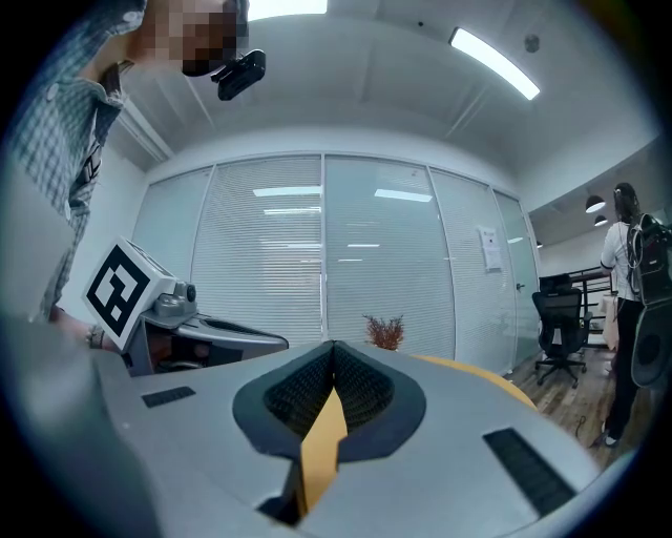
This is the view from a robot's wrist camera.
(1) Of the spot at pixel (383, 188) and the spot at pixel (442, 335), which is a longer way from the camera?
Solution: the spot at pixel (383, 188)
(2) The spot at pixel (383, 188) is how far from the spot at pixel (204, 205)? A rough figure will do.
Solution: 159 cm
(3) the spot at pixel (363, 223) further than 60 cm from cam
Solution: yes
(4) Let me know the depth of the spot at pixel (211, 264). A rough figure will do.
Solution: 103 cm
